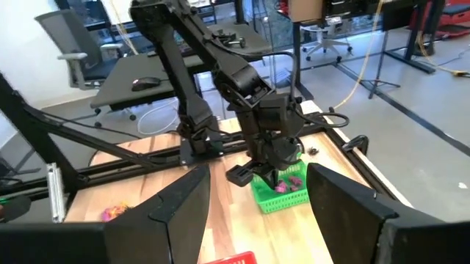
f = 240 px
From the end effector fingertips to the green basket near <273, 202> it is 41.1 centimetres.
